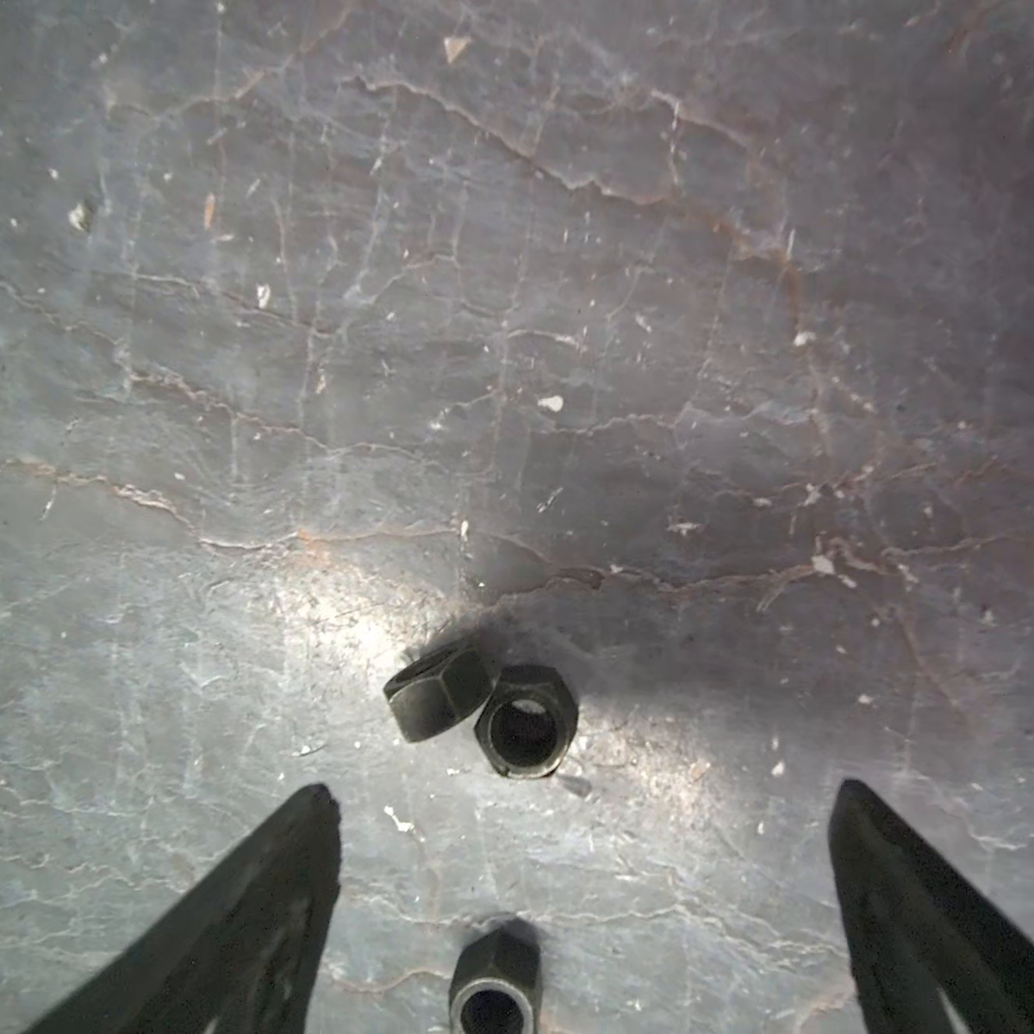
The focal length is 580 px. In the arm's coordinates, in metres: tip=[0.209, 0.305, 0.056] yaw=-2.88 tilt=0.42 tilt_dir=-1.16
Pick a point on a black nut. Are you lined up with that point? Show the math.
Black nut: pixel (526, 723)
Going straight down, the gripper lands at: (590, 709)
Offset right in the image ≈ -0.015 m
Offset up in the image ≈ -0.001 m
Image right, in the arm's axes = (cos(yaw), sin(yaw)) = (cos(-2.88), sin(-2.88)) = (-0.966, -0.259)
Image up, in the arm's axes = (-sin(yaw), cos(yaw)) = (0.259, -0.966)
Move = offset right · image right + offset up · image up = -0.015 · (-0.966, -0.259) + (-0.001) · (0.259, -0.966) = (0.014, 0.005) m
Goal = tip + move = (0.209, 0.305) + (0.014, 0.005) = (0.223, 0.310) m
Length of the move = √(0.014² + 0.005²) = 0.015 m
Lined up (within 0.02 m)? 0.015 < 0.02, so yes
